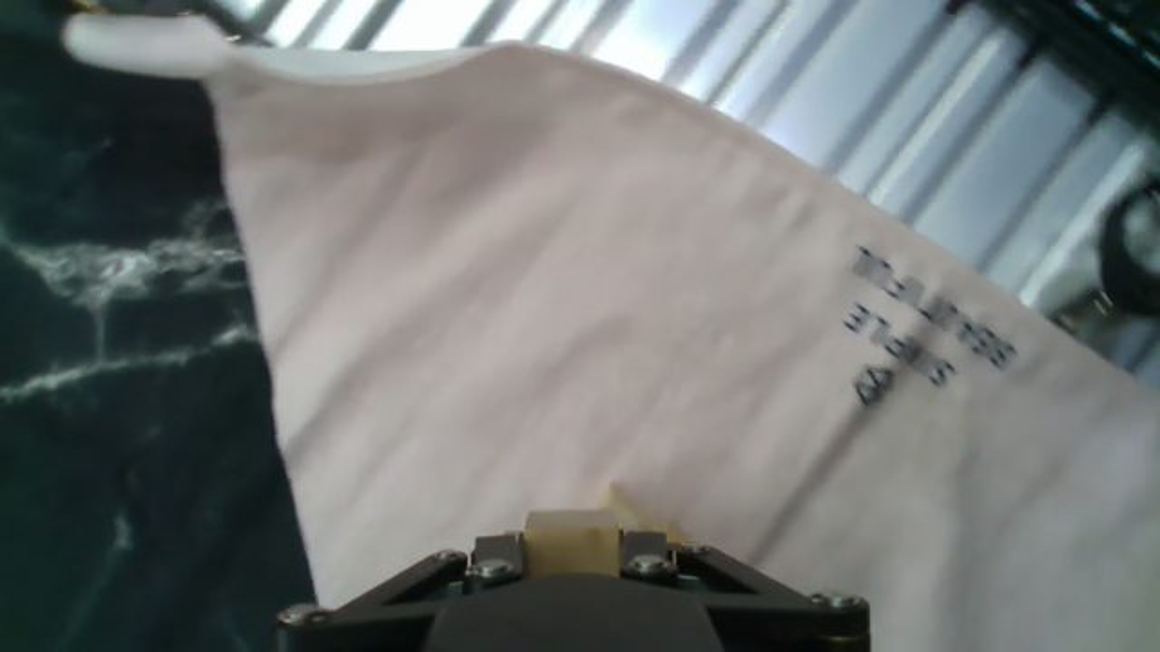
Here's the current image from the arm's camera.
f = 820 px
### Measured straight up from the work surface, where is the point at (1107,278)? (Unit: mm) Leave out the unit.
37

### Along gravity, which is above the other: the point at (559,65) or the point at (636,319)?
point at (559,65)

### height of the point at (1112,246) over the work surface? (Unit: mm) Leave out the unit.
40

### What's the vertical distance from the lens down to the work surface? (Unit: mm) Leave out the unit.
358

